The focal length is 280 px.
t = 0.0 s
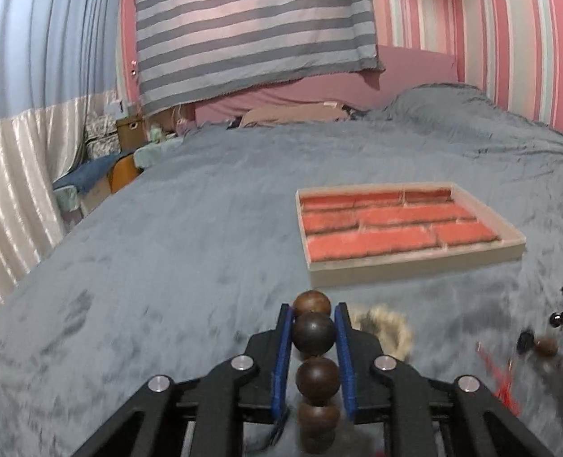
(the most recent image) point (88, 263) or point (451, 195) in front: point (88, 263)
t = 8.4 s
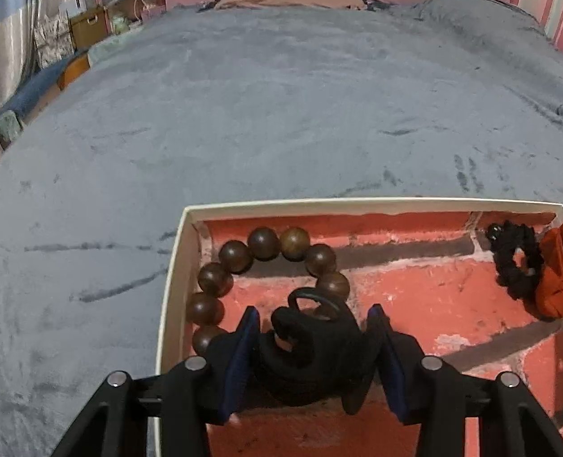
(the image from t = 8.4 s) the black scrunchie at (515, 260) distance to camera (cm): 16.6
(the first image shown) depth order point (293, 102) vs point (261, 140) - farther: point (293, 102)
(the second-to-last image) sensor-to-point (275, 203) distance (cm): 56.0
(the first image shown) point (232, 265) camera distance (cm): 38.3
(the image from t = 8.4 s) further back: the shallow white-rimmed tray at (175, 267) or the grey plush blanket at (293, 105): grey plush blanket
